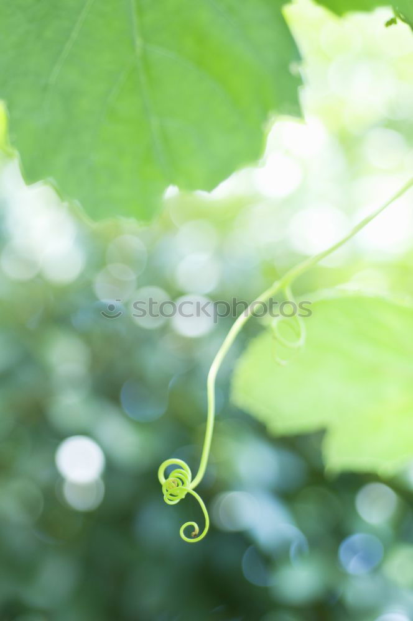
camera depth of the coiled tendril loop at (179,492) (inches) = 12
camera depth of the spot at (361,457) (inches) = 12
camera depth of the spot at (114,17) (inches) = 11
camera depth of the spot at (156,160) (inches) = 11
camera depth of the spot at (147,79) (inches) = 11
